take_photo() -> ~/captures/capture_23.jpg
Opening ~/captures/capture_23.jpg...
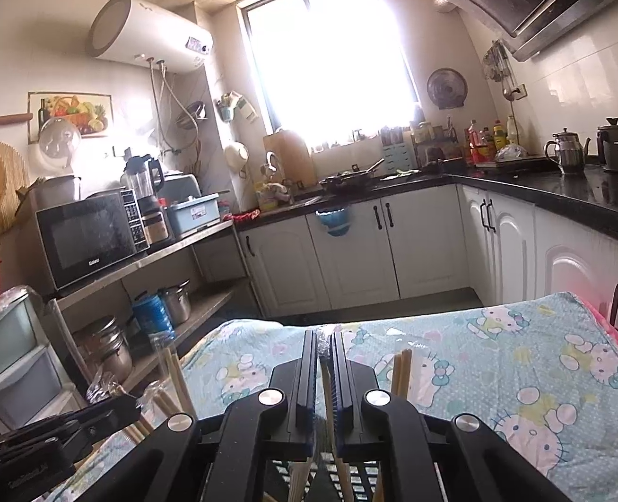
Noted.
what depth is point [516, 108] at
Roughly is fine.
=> 1.3 m
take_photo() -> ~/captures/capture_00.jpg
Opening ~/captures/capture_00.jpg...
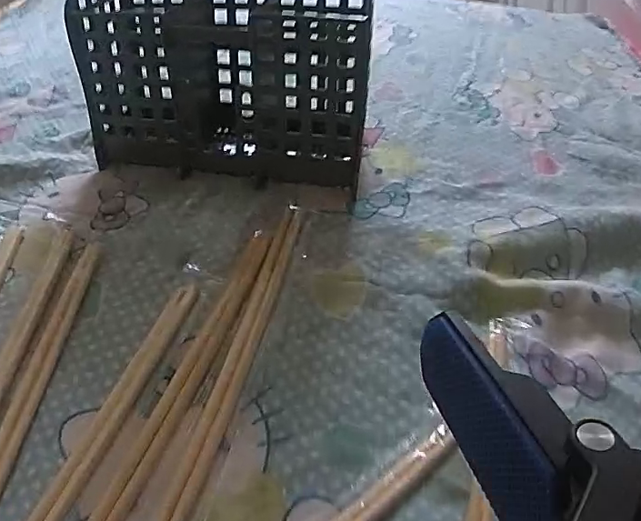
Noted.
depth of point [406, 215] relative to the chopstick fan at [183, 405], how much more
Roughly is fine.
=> 0.1 m
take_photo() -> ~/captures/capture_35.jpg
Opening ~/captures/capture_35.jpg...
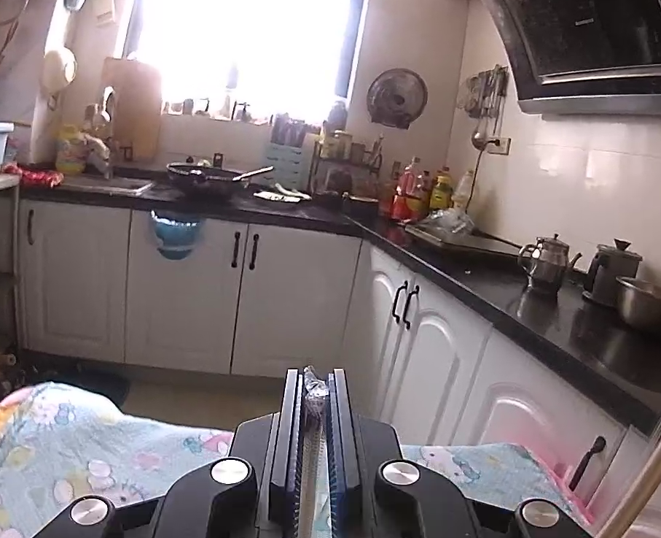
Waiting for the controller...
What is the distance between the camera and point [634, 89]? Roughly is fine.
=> 1.0 m
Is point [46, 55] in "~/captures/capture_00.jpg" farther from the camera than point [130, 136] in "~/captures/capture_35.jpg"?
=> no
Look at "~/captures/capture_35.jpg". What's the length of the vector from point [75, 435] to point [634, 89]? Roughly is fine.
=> 1.5 m
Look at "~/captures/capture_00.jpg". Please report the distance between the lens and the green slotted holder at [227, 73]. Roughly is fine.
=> 0.3 m
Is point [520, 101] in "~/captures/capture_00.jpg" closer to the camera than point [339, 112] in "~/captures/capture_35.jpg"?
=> yes
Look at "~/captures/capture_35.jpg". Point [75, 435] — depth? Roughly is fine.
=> 0.5 m
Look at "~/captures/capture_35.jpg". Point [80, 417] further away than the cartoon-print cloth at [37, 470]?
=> yes
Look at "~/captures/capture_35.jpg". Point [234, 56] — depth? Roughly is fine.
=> 2.0 m
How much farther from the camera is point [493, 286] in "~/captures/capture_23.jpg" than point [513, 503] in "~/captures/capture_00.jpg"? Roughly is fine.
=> 0.9 m
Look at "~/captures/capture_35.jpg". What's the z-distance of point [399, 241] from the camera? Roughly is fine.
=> 1.4 m
